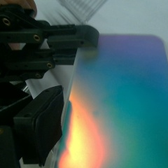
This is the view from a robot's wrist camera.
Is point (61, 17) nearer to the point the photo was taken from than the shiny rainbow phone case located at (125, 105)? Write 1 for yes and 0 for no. 0
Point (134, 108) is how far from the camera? 8.9 cm.
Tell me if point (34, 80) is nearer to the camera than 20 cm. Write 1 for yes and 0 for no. 0
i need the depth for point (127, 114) 8.8 cm.
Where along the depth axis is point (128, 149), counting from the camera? 8.1 cm.
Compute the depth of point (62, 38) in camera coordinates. 12.7 cm.
